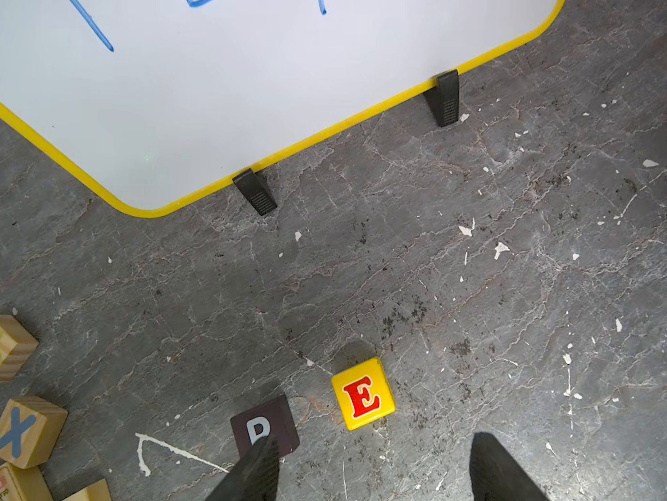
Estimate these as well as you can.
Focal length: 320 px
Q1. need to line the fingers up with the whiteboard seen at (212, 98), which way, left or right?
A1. left

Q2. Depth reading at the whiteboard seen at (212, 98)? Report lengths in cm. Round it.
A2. 17

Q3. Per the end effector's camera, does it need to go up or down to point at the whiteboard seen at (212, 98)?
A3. up

